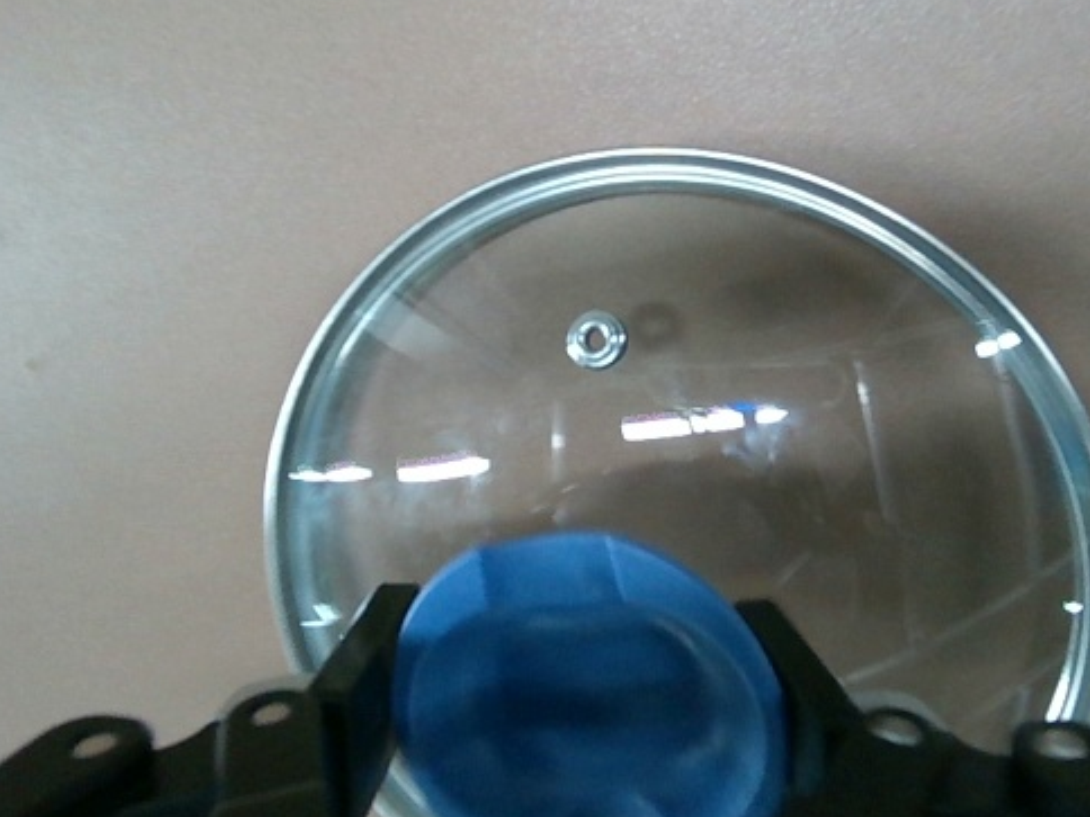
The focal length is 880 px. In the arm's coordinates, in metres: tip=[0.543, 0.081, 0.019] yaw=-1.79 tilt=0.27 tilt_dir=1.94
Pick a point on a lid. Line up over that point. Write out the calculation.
Lid: pixel (706, 356)
Spot straight below the gripper: (580, 627)
Gap right in the picture ~ 0.017 m
Gap up in the picture ~ 0.040 m
Picture right, in the arm's axes = (cos(yaw), sin(yaw)) = (cos(-1.79), sin(-1.79)) = (-0.217, -0.976)
Picture up, in the arm's axes = (-sin(yaw), cos(yaw)) = (0.976, -0.217)
Move = gap right * picture right + gap up * picture up = 0.017 * (-0.217, -0.976) + 0.040 * (0.976, -0.217) = (0.035, -0.025) m
Target = tip + move = (0.543, 0.081) + (0.035, -0.025) = (0.578, 0.056) m
Length of the move = sqrt(0.035**2 + (-0.025)**2) = 0.043 m
Lined up to begin with (within 0.02 m)? 0.043 >= 0.02, so no
